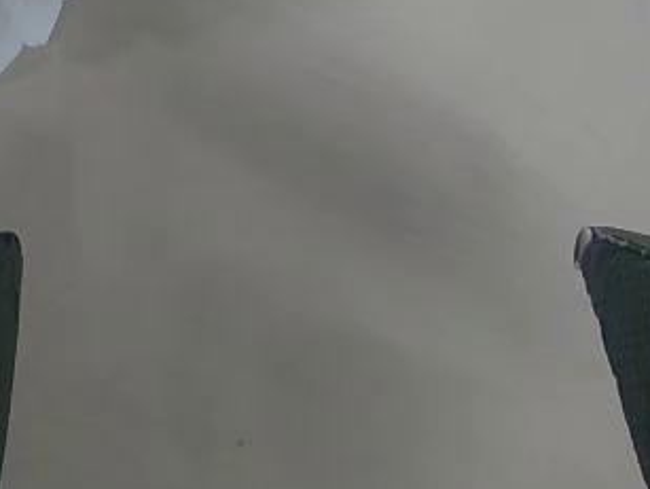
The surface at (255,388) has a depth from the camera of 103 millimeters.
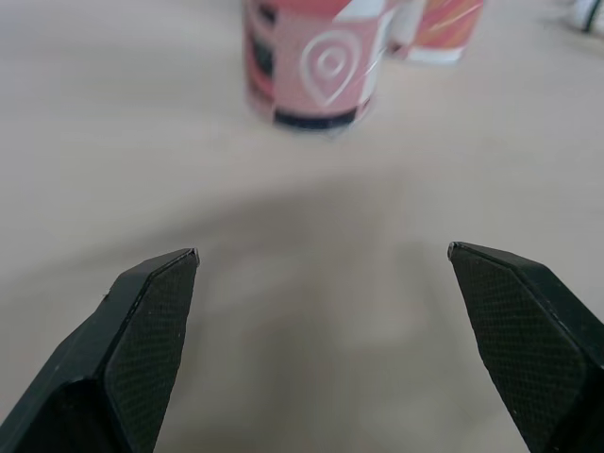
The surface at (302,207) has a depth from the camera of 133 millimeters.
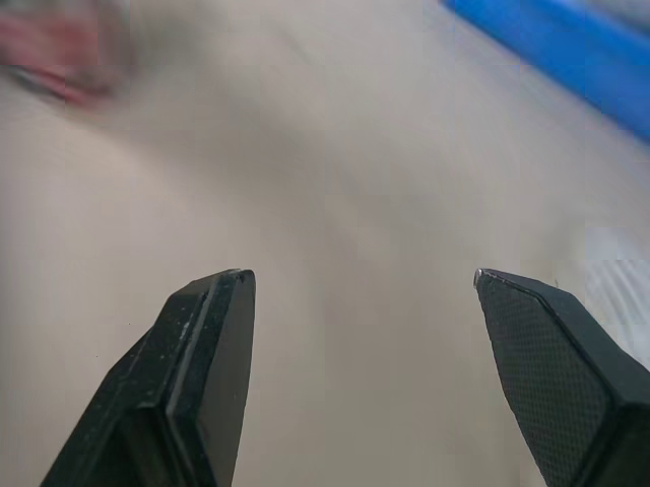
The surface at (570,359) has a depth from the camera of 64 millimeters.
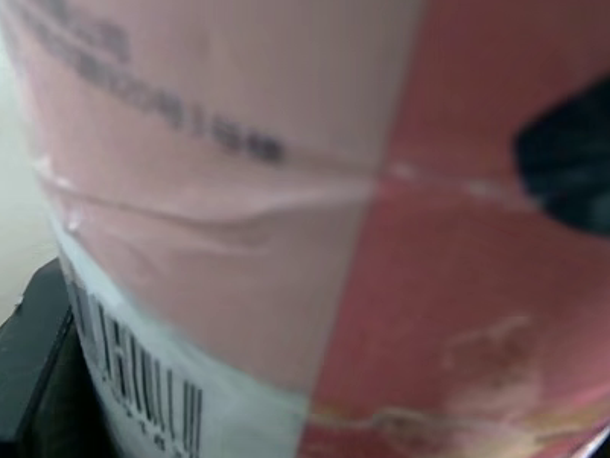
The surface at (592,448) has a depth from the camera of 70 millimeters.
